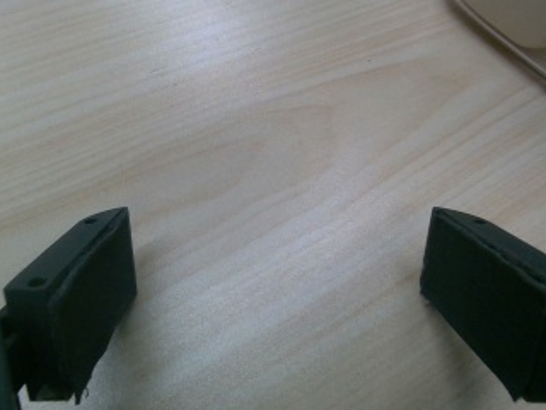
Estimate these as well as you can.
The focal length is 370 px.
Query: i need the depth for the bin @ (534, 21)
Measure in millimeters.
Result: 162 millimeters.
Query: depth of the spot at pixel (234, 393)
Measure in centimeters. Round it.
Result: 10 centimeters.
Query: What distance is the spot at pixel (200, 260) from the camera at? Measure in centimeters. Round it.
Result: 12 centimeters.
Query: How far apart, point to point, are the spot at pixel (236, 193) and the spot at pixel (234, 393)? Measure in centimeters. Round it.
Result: 6 centimeters.
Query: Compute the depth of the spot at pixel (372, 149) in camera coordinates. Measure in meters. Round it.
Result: 0.14 meters.
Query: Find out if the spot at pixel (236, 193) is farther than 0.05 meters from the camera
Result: Yep.
